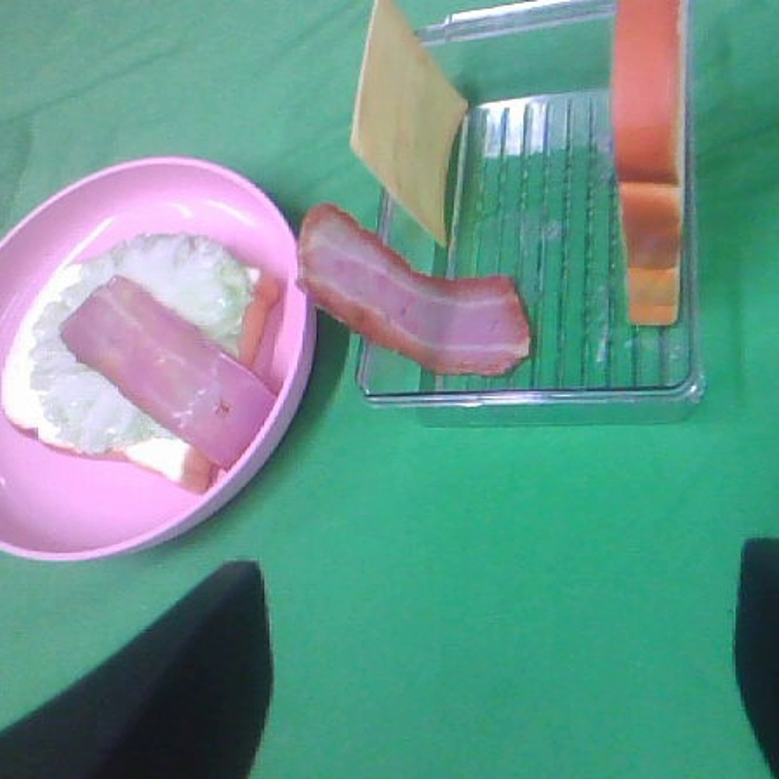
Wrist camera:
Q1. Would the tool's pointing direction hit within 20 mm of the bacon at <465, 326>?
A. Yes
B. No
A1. B.

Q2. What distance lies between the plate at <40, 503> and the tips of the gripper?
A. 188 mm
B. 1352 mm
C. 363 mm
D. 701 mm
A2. C.

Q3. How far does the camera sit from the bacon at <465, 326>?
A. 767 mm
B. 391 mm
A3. B.

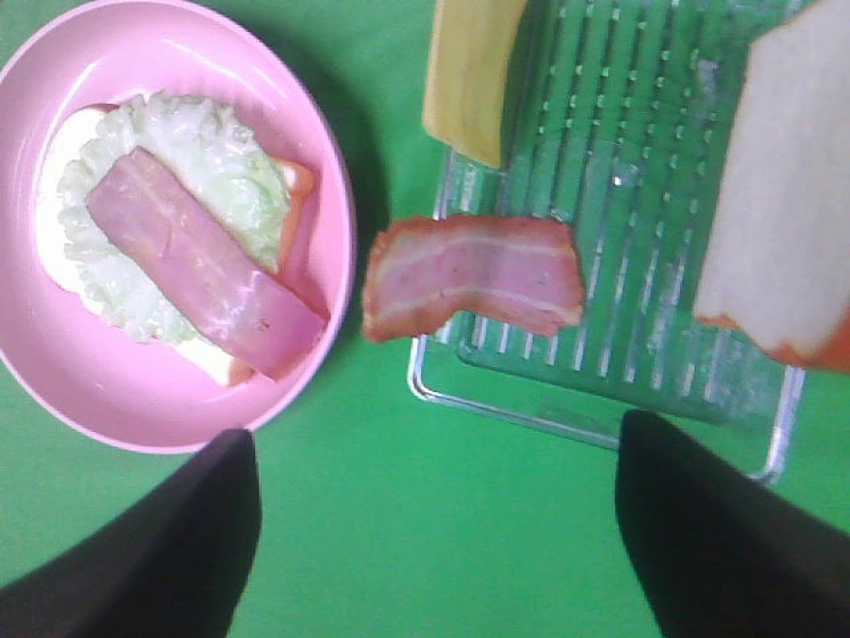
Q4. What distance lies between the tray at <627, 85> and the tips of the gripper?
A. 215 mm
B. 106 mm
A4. A.

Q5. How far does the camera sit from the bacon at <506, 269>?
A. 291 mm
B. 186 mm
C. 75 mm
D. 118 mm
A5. A.

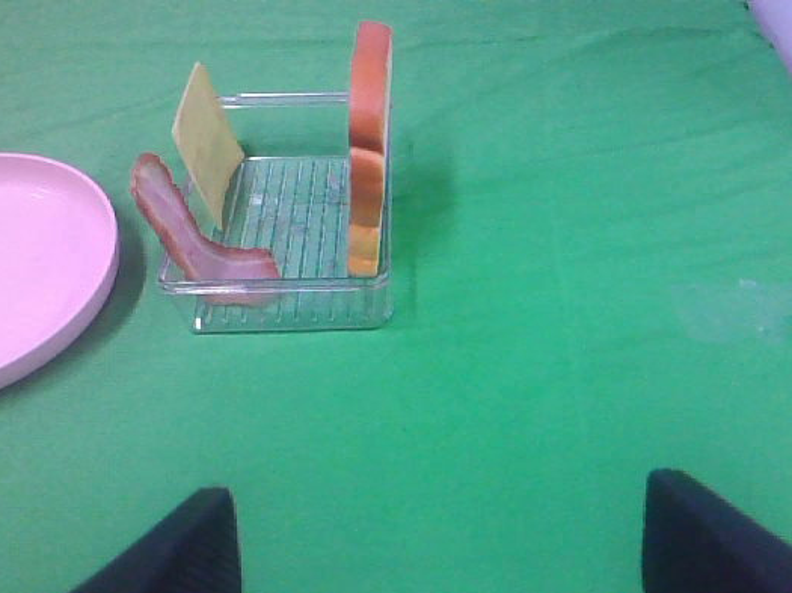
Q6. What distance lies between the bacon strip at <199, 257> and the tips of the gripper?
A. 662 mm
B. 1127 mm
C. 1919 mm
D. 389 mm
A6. D.

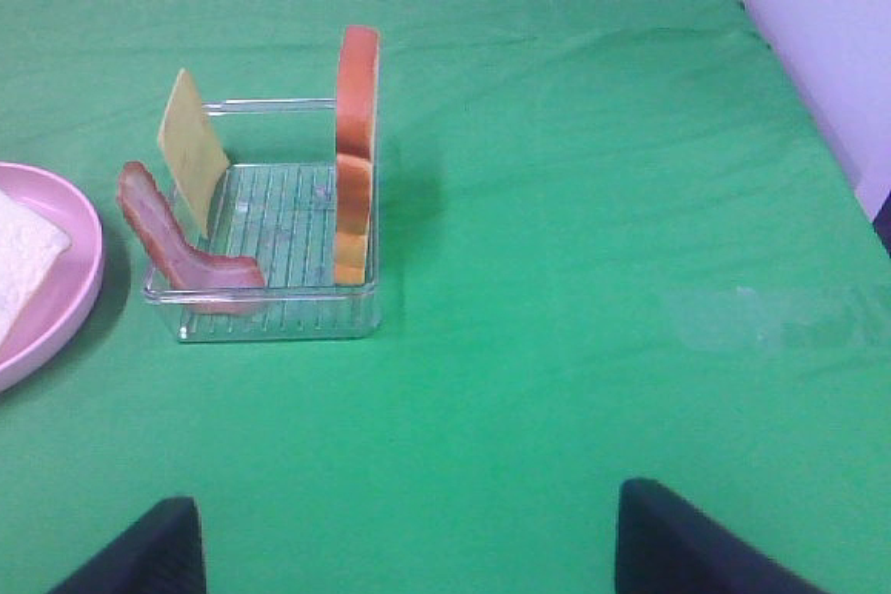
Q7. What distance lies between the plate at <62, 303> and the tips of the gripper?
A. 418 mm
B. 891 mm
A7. A.

